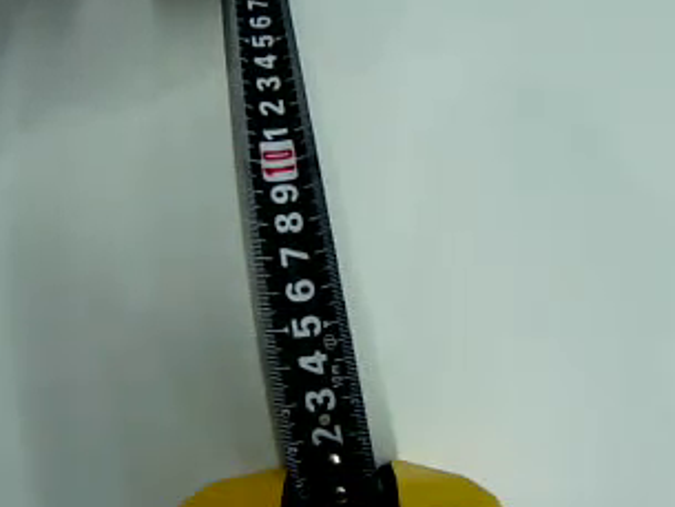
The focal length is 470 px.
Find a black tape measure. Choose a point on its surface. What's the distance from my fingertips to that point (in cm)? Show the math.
Where the fingertips would meet: at (356, 459), depth ≈ 12.5 cm
Black tape measure: at (299, 306), depth ≈ 12.2 cm
Ahead = object depth − fingertip depth = 12.2 − 12.5 = -0.3 cm
Right of the fingertips ≈ -1.5 cm
Down from the fingertips ≈ -4.6 cm
Distance = √(ahead² + right² + down²) = √((-0.3)² + (-1.5)² + (-4.6)²) = 4.8 cm
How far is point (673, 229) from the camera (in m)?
0.14
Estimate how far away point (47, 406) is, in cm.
13.1
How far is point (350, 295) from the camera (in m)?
0.14
